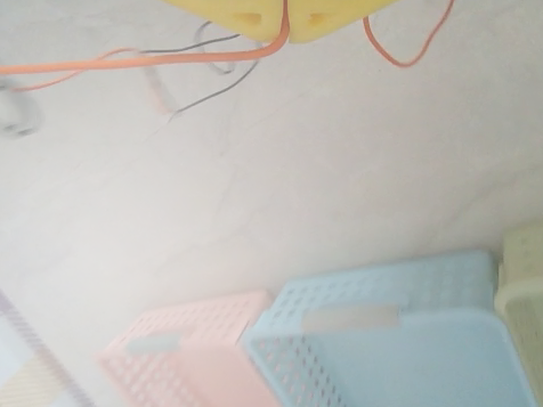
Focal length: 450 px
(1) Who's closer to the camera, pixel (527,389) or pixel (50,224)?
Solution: pixel (527,389)
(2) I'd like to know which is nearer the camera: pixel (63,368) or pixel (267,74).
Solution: pixel (267,74)
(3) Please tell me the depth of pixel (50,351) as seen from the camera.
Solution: about 72.5 cm
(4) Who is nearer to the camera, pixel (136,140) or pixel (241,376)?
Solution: pixel (136,140)
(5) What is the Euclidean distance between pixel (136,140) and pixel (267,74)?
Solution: about 15.5 cm
